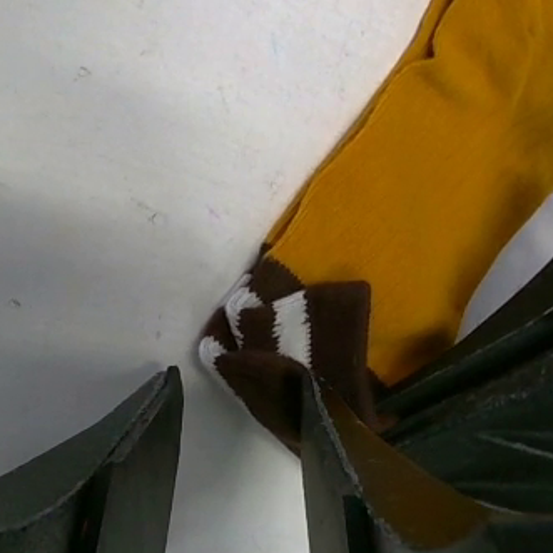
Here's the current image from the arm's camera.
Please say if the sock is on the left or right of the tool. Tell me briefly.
Measured against the claw, the sock lies right.
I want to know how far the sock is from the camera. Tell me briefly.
Relative to the camera, the sock sits at a depth of 22.5 centimetres.
